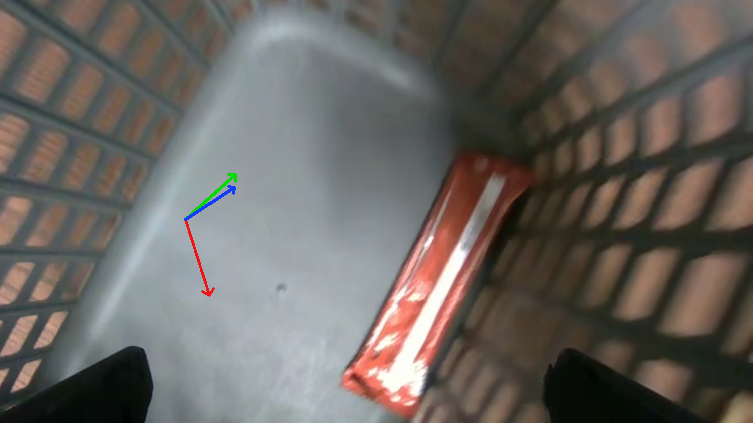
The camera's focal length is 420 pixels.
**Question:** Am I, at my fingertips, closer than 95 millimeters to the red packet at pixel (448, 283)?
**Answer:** no

